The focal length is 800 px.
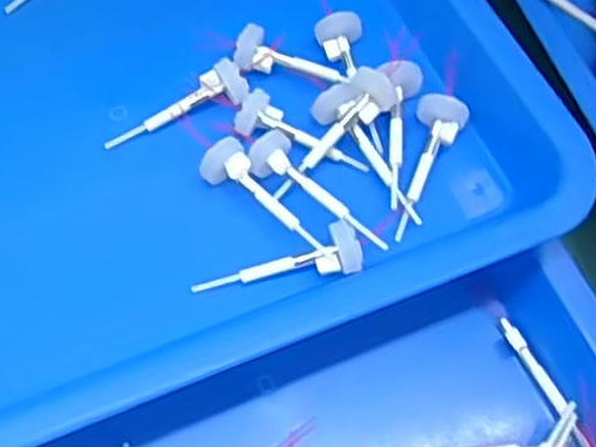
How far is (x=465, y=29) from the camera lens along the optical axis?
0.352 m

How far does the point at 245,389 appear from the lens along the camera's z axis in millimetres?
337

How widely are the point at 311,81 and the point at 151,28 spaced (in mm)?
83

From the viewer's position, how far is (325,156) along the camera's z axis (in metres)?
0.343

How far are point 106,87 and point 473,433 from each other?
0.215 meters

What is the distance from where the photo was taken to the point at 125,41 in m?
0.367

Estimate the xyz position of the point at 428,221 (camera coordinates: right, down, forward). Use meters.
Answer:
(0.052, -0.002, 0.336)

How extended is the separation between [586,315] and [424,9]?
0.148m

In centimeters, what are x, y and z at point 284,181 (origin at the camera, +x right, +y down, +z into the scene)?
(-0.7, -1.8, 32.9)

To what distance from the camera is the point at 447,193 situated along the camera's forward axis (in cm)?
34.0

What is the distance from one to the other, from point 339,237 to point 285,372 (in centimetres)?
6.6

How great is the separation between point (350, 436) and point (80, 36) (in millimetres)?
216

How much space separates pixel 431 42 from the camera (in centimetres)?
36.9

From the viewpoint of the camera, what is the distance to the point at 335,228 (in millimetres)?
318

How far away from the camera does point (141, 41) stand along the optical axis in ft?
1.204

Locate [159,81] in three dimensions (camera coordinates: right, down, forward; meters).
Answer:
(-0.064, -0.065, 0.358)

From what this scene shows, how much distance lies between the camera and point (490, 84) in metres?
0.347
